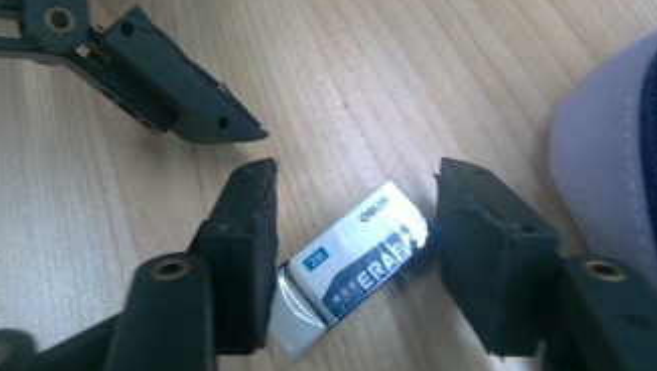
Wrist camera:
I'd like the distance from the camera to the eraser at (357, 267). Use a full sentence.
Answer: The distance from the camera to the eraser at (357, 267) is 9.7 cm.
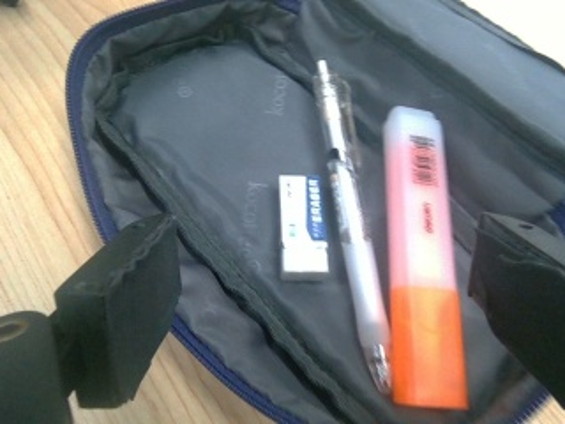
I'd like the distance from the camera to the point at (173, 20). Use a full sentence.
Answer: The distance from the camera to the point at (173, 20) is 17.8 cm.
